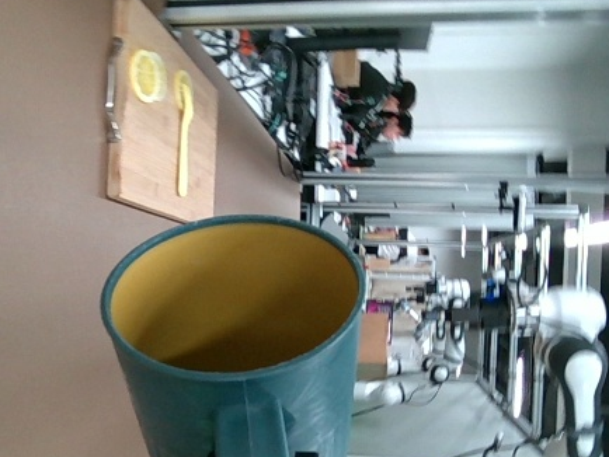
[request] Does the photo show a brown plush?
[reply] no
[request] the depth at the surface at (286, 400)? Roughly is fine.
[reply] 141 millimetres
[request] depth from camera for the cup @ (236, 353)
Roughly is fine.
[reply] 207 millimetres
